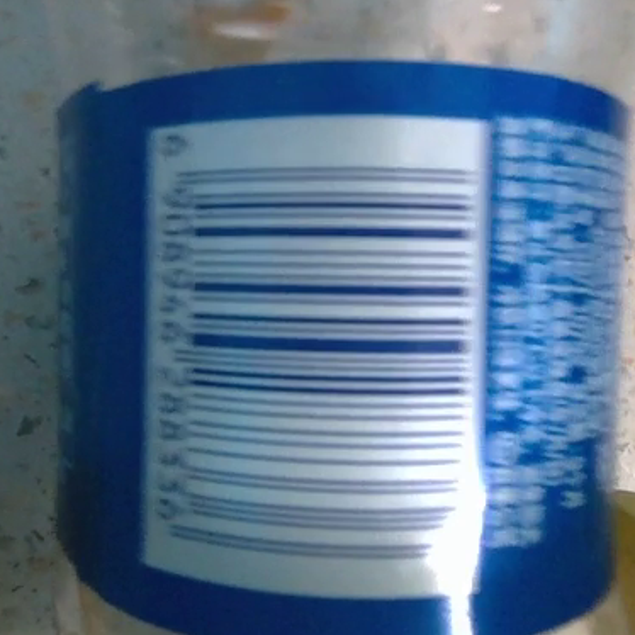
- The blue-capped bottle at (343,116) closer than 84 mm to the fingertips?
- yes
